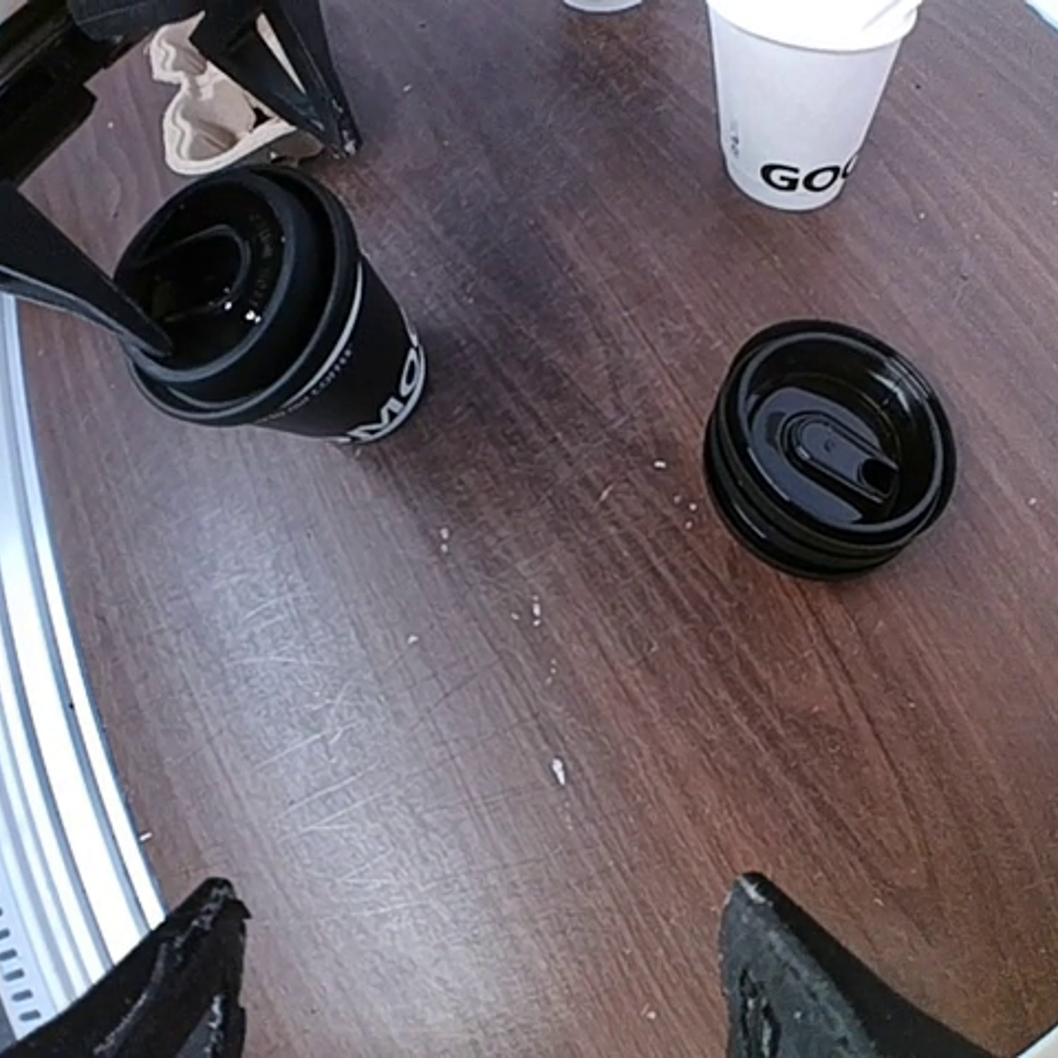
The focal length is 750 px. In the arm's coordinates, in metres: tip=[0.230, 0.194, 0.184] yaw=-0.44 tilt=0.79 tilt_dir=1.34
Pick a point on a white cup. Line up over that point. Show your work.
White cup: at (801, 65)
Where the gripper would land: (583, 836)
Gap right in the picture ≈ 0.111 m
Gap up in the picture ≈ 0.253 m
Picture right, in the arm's axes = (cos(yaw), sin(yaw)) = (cos(-0.44), sin(-0.44)) = (0.905, -0.426)
Picture up, in the arm's axes = (-sin(yaw), cos(yaw)) = (0.426, 0.905)
Move = gap right · picture right + gap up · picture up = 0.111 · (0.905, -0.426) + 0.253 · (0.426, 0.905) = (0.208, 0.182) m
Goal = tip + move = (0.230, 0.194) + (0.208, 0.182) = (0.438, 0.376) m
Distance to move = √(0.208² + 0.182²) = 0.276 m
Lined up before moving (within 0.02 m)? 0.276 ≥ 0.02, so no
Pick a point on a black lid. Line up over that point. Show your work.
Black lid: at (829, 446)
Where the gripper would land: (583, 836)
Gap right in the picture ≈ 0.099 m
Gap up in the picture ≈ 0.128 m
Picture right, in the arm's axes = (cos(yaw), sin(yaw)) = (cos(-0.44), sin(-0.44)) = (0.905, -0.426)
Picture up, in the arm's axes = (-sin(yaw), cos(yaw)) = (0.426, 0.905)
Move = gap right · picture right + gap up · picture up = 0.099 · (0.905, -0.426) + 0.128 · (0.426, 0.905) = (0.144, 0.074) m
Goal = tip + move = (0.230, 0.194) + (0.144, 0.074) = (0.374, 0.268) m
Distance to move = √(0.144² + 0.074²) = 0.162 m
Lined up before moving (within 0.02 m)? 0.162 ≥ 0.02, so no
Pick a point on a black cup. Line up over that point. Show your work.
Black cup: at (292, 340)
Where the gripper would land: (583, 836)
Gap right in the picture ≈ -0.067 m
Gap up in the picture ≈ 0.142 m
Picture right, in the arm's axes = (cos(yaw), sin(yaw)) = (cos(-0.44), sin(-0.44)) = (0.905, -0.426)
Picture up, in the arm's axes = (-sin(yaw), cos(yaw)) = (0.426, 0.905)
Move = gap right · picture right + gap up · picture up = -0.067 · (0.905, -0.426) + 0.142 · (0.426, 0.905) = (0.000, 0.157) m
Goal = tip + move = (0.230, 0.194) + (0.000, 0.157) = (0.230, 0.351) m
Distance to move = √(0.000² + 0.157²) = 0.157 m
Lined up before moving (within 0.02 m)? 0.157 ≥ 0.02, so no
